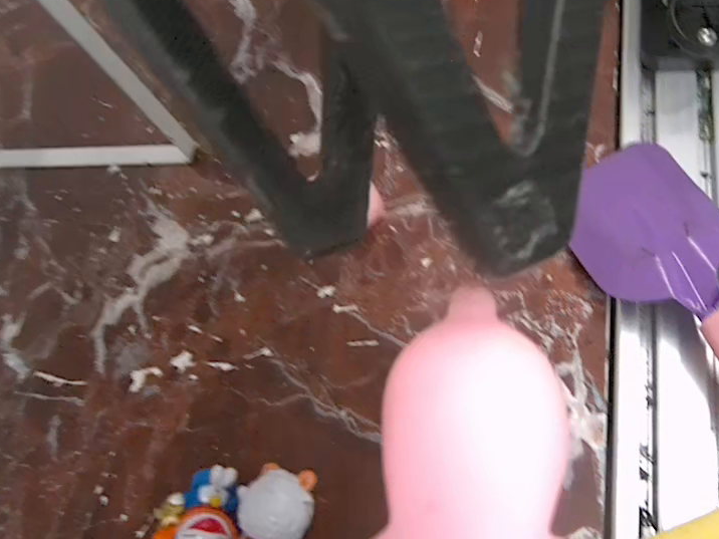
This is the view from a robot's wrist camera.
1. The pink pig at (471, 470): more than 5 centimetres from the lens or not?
yes
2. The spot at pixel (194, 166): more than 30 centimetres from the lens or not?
yes
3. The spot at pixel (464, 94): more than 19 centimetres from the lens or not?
no
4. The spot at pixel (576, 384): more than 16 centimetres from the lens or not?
yes
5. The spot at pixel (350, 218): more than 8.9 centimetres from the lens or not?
yes
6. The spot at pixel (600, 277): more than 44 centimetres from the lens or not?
no
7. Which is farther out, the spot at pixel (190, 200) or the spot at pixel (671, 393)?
the spot at pixel (190, 200)
